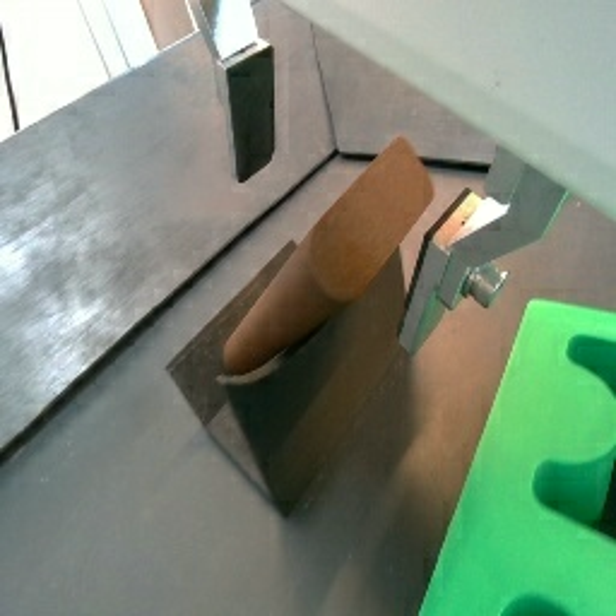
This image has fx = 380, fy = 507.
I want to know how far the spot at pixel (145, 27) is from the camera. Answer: Estimated at 48.1 centimetres.
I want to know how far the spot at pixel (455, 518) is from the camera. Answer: Estimated at 11.8 centimetres.
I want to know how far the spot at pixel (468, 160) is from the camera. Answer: Estimated at 35.0 centimetres.
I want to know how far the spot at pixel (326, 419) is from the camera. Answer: Estimated at 20.1 centimetres.
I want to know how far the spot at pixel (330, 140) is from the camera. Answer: Estimated at 47.9 centimetres.
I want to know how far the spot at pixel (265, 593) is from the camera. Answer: Estimated at 17.3 centimetres.
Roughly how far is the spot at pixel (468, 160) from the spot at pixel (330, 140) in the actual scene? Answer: Approximately 18.4 centimetres.
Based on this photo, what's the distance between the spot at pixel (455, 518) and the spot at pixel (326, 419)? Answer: Around 9.0 centimetres.
